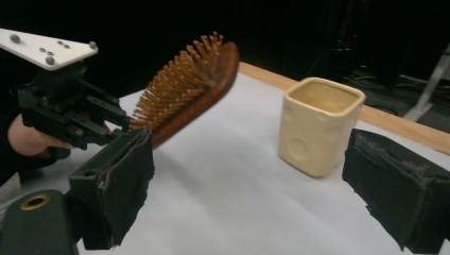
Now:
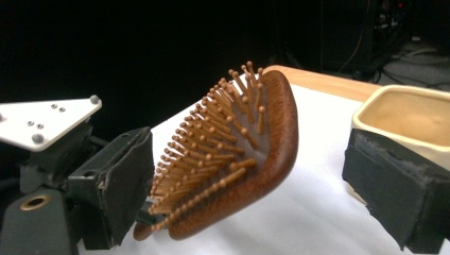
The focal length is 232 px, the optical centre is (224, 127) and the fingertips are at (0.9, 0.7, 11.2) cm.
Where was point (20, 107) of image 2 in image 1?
[34, 37]
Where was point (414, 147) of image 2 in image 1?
[315, 113]
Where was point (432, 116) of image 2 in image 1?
[337, 102]
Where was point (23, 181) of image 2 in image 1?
[21, 100]
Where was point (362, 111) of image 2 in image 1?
[291, 90]
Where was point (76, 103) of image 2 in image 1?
[78, 45]
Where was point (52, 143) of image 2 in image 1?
[59, 68]
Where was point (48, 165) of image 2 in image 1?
[50, 86]
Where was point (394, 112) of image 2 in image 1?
[316, 98]
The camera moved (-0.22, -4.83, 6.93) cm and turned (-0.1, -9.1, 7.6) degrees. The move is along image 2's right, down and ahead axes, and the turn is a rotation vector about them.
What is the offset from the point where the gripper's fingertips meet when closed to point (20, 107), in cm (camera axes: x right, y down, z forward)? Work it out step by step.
Match in image 1: (34, 37)
Lens distortion: small
Without the rotation = (34, 37) rotated by (0.1, 9.1, -7.6) degrees = (80, 67)
Disparity in x = 80 − 20 = 60 px
Pixels from centre = 80 − 224 = -144 px
Depth = (focal length × move right − pixels from centre × move ahead) ÷ disparity = (232 × (-0.22) − (-144) × 6.93) ÷ 60 = (-51.04 − (-997.92)) ÷ 60 = 946.88 ÷ 60 = 15.8 cm
Right of the camera ≈ -14.1 cm
Down from the camera ≈ -1.3 cm
Offset = (right, down, depth) − fingertips = (-14.1, -1.3, 15.8) − (0.9, 0.7, 11.2) = (-15.0, -2.0, 4.6) cm
Is that point where the fingertips would close? no
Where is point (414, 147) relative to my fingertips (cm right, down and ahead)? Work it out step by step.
Match in image 1: (315, 113)
Lens distortion: small
Without the rotation = (315, 113) rotated by (0.1, 9.1, -7.6) degrees = (358, 96)
Disparity in x = 358 − 414 = -56 px
Pixels from centre = 358 − 224 = 134 px
Depth = (focal length × move right − pixels from centre × move ahead) ÷ disparity = (232 × (-0.22) − 134 × 6.93) ÷ (-56) = (-51.04 − 928.62) ÷ (-56) = -979.66 ÷ (-56) = 17.5 cm
Right of the camera ≈ 14.5 cm
Down from the camera ≈ 1.5 cm
Offset = (right, down, depth) − fingertips = (14.5, 1.5, 17.5) − (0.9, 0.7, 11.2) = (13.6, 0.8, 6.3) cm
Is that point where the fingertips would close? no
